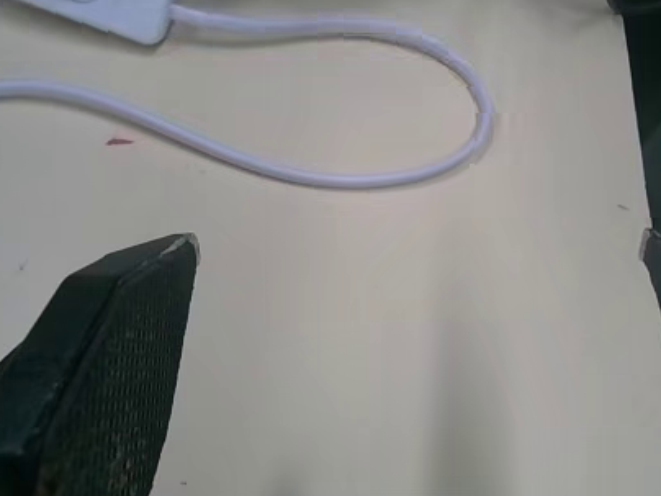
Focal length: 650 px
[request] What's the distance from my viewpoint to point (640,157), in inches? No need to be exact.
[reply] About 9 inches.
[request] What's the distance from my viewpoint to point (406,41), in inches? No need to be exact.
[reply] About 9 inches.
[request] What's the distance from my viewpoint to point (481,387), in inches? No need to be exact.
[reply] About 6 inches.
